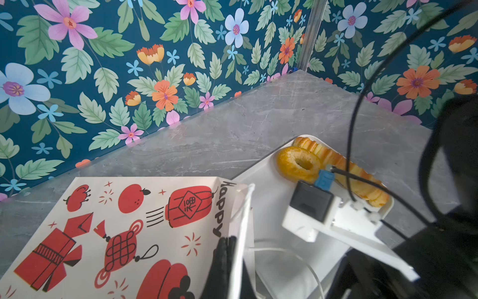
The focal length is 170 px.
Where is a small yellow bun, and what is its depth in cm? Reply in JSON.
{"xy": [299, 164], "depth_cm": 36.7}
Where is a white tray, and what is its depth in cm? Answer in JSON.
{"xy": [287, 279], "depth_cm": 25.5}
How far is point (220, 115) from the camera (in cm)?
51.7
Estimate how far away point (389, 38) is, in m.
0.49
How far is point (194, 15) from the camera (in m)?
0.40
